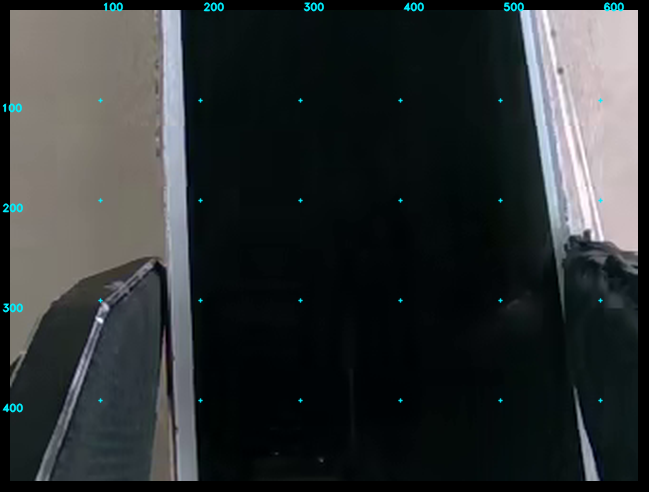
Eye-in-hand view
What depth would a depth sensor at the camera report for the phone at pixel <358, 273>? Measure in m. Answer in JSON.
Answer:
{"estimate_m": 0.099}
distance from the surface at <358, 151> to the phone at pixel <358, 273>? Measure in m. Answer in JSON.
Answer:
{"estimate_m": 0.017}
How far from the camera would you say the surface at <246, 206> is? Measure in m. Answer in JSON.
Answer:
{"estimate_m": 0.100}
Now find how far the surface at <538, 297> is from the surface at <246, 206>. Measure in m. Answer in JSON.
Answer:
{"estimate_m": 0.040}
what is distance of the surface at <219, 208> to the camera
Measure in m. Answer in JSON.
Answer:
{"estimate_m": 0.099}
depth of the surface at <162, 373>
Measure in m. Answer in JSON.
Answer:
{"estimate_m": 0.099}
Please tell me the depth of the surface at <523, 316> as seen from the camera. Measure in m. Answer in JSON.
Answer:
{"estimate_m": 0.099}
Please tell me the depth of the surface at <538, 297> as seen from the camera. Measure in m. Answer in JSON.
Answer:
{"estimate_m": 0.100}
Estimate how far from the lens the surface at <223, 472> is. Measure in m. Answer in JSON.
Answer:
{"estimate_m": 0.092}
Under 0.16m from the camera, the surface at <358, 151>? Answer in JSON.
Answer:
{"estimate": true}
